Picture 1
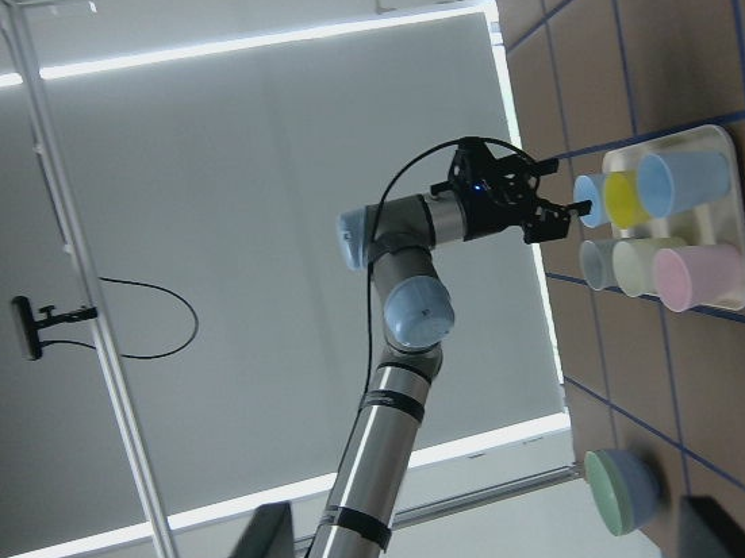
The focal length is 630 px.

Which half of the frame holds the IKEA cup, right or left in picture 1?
right
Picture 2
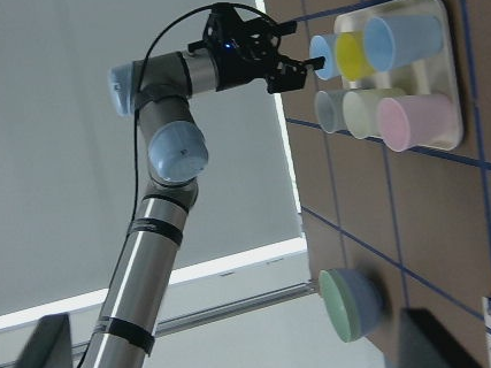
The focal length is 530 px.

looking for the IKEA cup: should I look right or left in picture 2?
right
